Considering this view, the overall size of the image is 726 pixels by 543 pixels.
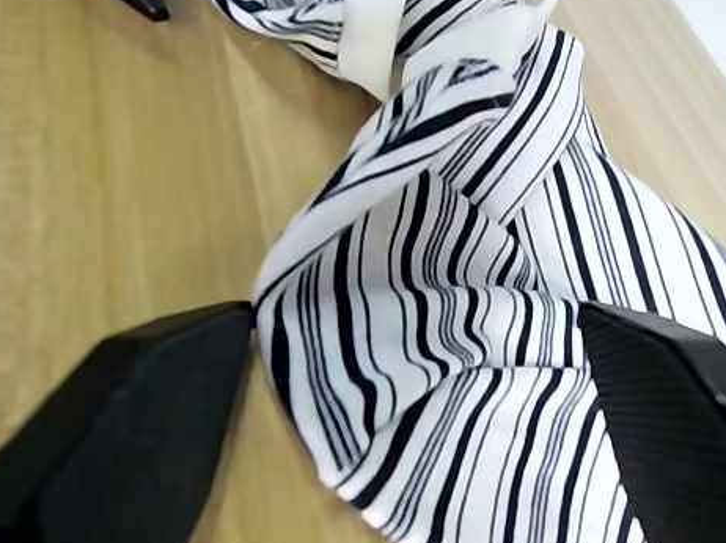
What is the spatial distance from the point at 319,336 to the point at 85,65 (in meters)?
0.094

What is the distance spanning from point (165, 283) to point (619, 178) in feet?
0.589

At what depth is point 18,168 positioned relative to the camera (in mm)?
106

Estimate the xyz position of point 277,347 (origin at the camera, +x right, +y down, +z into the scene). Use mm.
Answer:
(-20, 17, 109)

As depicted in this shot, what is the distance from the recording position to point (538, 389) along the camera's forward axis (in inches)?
5.42

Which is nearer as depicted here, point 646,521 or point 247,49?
point 646,521

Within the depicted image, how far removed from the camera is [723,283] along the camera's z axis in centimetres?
18.4

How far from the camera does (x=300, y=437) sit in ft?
0.342

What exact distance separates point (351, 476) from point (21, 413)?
0.065 metres

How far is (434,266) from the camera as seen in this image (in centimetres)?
14.0

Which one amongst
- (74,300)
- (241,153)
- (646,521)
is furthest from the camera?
(241,153)

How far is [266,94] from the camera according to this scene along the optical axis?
152mm

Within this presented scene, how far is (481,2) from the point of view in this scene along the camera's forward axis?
0.162 meters

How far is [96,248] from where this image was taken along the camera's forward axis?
106mm

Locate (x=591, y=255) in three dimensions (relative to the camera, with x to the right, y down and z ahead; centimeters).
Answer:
(8.3, -0.6, 17.4)

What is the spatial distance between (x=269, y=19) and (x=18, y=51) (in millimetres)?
71

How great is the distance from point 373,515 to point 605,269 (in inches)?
4.83

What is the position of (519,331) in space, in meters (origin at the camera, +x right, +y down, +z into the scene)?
(0.046, 0.018, 0.141)

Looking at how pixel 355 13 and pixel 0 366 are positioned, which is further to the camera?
pixel 355 13

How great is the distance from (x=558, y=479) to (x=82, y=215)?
138 mm

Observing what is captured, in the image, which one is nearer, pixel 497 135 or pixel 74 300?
pixel 74 300

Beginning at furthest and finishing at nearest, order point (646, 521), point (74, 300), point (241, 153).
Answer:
1. point (241, 153)
2. point (74, 300)
3. point (646, 521)

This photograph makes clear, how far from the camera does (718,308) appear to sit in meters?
0.175
